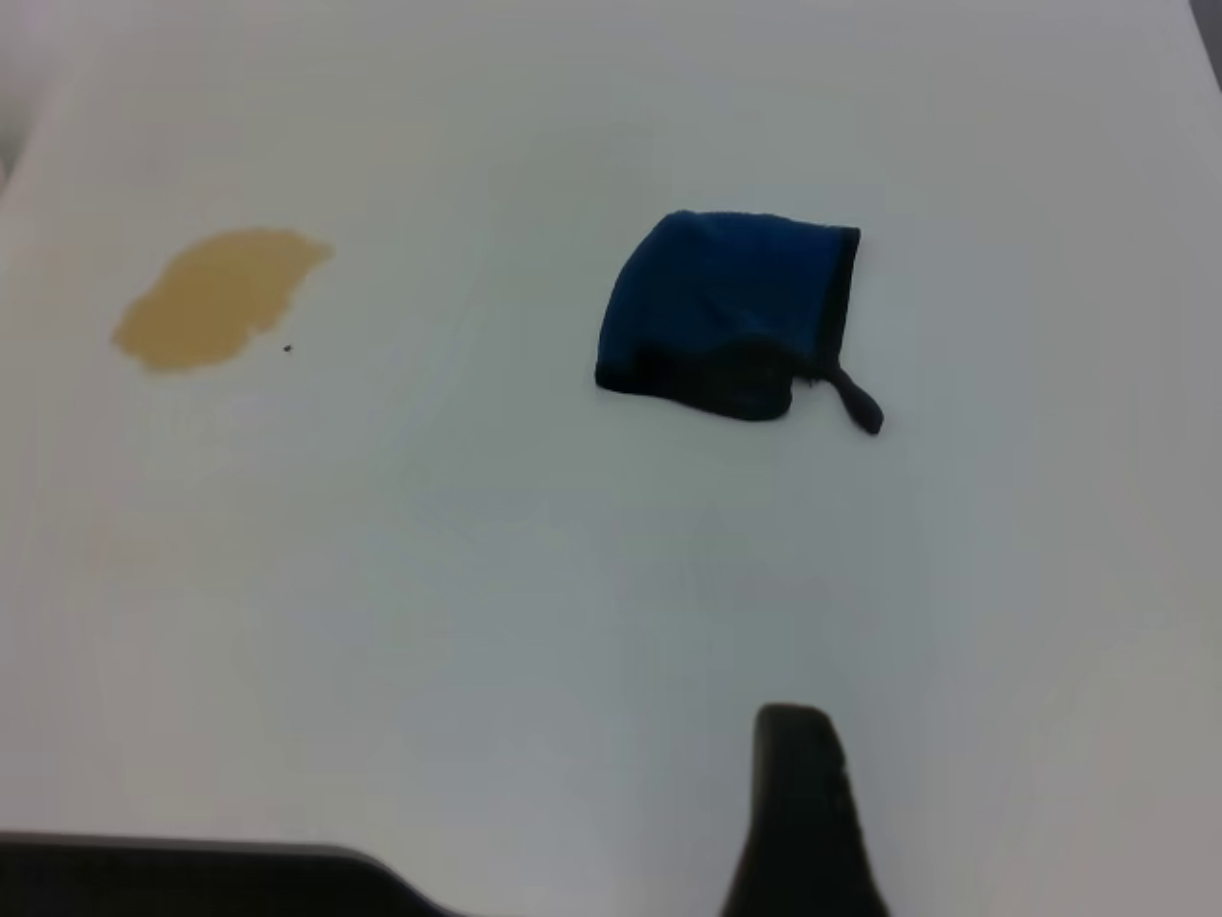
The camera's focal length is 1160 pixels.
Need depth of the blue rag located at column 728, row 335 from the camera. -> Around 59.3 cm.
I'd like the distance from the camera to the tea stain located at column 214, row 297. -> It's about 61.6 cm away.
